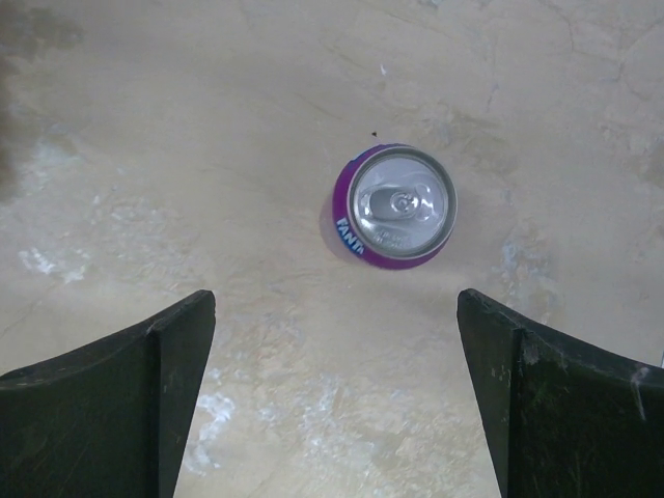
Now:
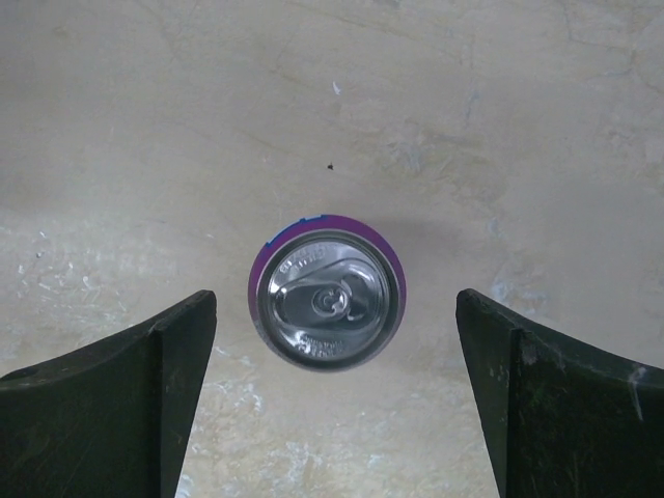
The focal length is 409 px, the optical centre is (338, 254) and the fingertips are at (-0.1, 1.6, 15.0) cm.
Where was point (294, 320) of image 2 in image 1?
[376, 214]
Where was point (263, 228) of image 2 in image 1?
[313, 181]
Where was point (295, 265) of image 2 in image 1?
[378, 173]
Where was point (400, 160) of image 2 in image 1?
[433, 133]
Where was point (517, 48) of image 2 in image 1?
[530, 51]
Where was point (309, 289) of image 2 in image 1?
[389, 192]
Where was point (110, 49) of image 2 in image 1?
[195, 18]
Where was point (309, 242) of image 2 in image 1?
[386, 158]
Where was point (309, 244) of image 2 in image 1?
[387, 159]
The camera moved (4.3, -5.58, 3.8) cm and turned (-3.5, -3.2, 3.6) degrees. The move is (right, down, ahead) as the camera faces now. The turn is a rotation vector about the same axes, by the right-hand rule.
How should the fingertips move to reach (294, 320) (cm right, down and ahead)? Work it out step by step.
Same point in image 1: (376, 214)
Lens distortion: small
With the camera's turn undone = (376, 214) rotated by (3.5, 3.2, -3.6) degrees = (396, 185)
Parallax in y = 185 − 320 = -135 px
Pixels from centre = 185 − 254 = -69 px
Depth = (focal length × move down − pixels from centre × move ahead) / parallax = (409 × (-5.58) − (-69) × 3.8) / (-135) = (-2282.22 − (-262.2)) / (-135) = -2020.02 / (-135) = 15.0 cm
Right of the camera = (x − centre x) × depth / focal length = (294 − 338) × 15.0 / 409 = -1.6 cm
Down from the camera = (y − centre y) × depth / focal length = (320 − 254) × 15.0 / 409 = 2.4 cm
Offset = (right, down, depth) − fingertips = (-1.6, 2.4, 15.0) − (-0.1, 1.6, 15.0) = (-1.5, 0.8, 0.0) cm
Between the fingers? yes
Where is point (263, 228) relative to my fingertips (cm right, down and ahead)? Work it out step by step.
Same point in image 1: (313, 181)
Lens distortion: small
With the camera's turn undone = (313, 181) rotated by (3.5, 3.2, -3.6) degrees = (330, 156)
Parallax in y = 156 − 228 = -72 px
Pixels from centre = 156 − 254 = -98 px
Depth = (focal length × move down − pixels from centre × move ahead) / parallax = (409 × (-5.58) − (-98) × 3.8) / (-72) = (-2282.22 − (-372.4)) / (-72) = -1909.82 / (-72) = 26.5 cm
Right of the camera = (x − centre x) × depth / focal length = (263 − 338) × 26.5 / 409 = -4.9 cm
Down from the camera = (y − centre y) × depth / focal length = (228 − 254) × 26.5 / 409 = -1.7 cm
Offset = (right, down, depth) − fingertips = (-4.9, -1.7, 26.5) − (-0.1, 1.6, 15.0) = (-4.8, -3.3, 11.5) cm
Between the fingers? no
